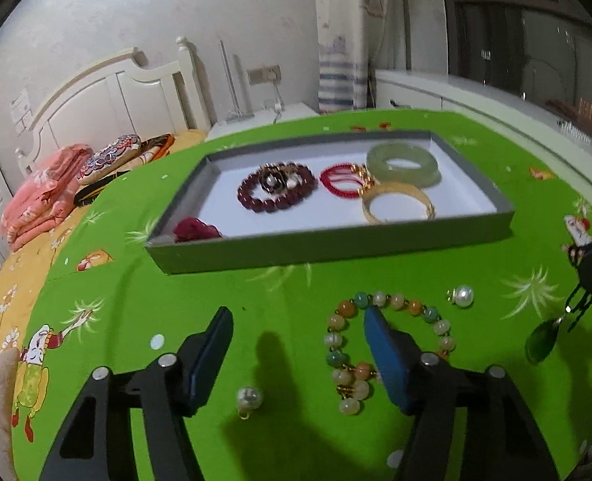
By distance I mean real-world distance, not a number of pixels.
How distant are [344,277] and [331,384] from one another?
0.07m

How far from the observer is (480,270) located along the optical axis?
144 mm

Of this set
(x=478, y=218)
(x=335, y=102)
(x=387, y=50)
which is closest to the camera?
(x=478, y=218)

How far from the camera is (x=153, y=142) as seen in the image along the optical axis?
103.7 centimetres

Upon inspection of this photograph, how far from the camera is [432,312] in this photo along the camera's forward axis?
0.12 metres

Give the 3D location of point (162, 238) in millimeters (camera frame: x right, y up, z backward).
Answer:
(-100, 2, -168)

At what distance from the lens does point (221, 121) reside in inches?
48.29

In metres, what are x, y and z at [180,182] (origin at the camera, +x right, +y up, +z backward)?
(-0.164, 0.084, -0.321)

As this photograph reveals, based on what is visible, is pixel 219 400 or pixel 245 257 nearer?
pixel 219 400

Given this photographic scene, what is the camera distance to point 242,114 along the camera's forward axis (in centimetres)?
124.8

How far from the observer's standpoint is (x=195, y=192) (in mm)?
252

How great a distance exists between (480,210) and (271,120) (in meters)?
1.03

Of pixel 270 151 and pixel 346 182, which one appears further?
pixel 270 151

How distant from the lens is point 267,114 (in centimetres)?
113.9

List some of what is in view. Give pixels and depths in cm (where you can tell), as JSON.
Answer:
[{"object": "pearl pendant", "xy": [249, 399], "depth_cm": 10.4}, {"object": "gold bangle", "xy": [396, 206]}, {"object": "pearl earring", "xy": [461, 296], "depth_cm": 12.5}, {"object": "grey tray", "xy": [332, 248], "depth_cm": 16.3}, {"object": "pale green jade bangle", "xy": [402, 163]}, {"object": "dark red bead bracelet", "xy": [277, 188]}]

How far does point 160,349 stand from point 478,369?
199 millimetres

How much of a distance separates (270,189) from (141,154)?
105.7 centimetres

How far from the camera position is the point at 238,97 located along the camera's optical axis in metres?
1.19
